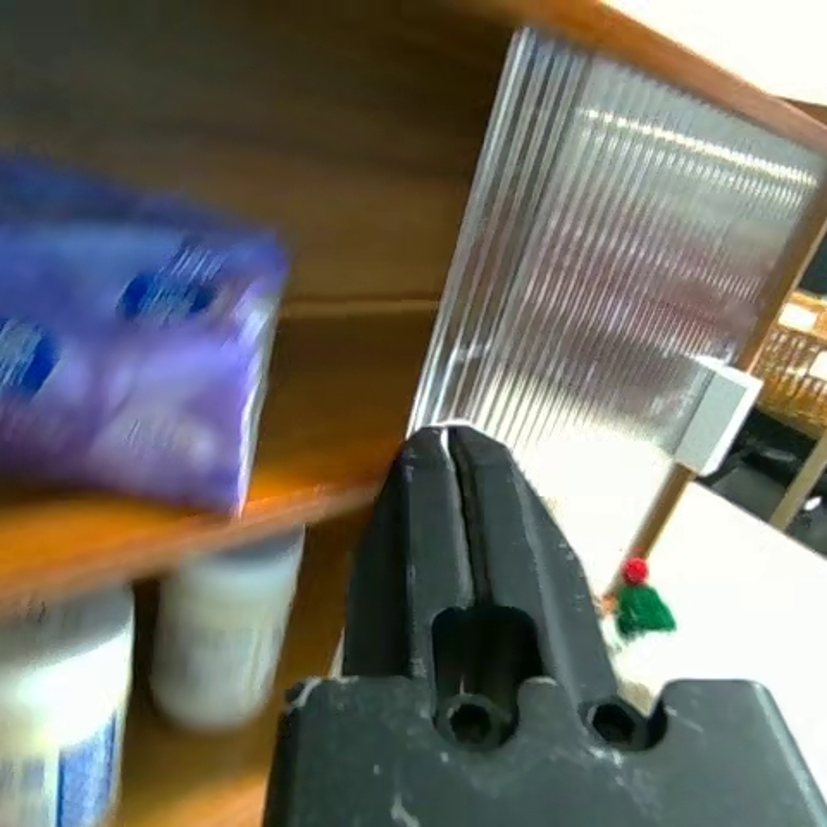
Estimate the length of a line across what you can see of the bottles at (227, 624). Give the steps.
True span ≈ 5.2 cm
Opposite edges: (160, 611), (285, 636)
Apparent span = √((285 − 160)² + (636 − 611)²) = 127 px
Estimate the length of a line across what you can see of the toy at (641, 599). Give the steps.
True span ≈ 2.2 cm
Opposite edges: (616, 612), (656, 592)
Apparent span = √((656 − 616)² + (612 − 592)²) = 45 px
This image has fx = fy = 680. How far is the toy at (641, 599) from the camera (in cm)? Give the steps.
Distance = focal length × true span ÷ apparent span = 680 × 2.2 ÷ 45 = 33.2 cm
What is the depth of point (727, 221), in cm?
27.5
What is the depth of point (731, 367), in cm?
35.3
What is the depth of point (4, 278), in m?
0.156
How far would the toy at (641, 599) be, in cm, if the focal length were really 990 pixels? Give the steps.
Distance = focal length × true span ÷ apparent span = 990 × 2.2 ÷ 45 = 48.4 cm
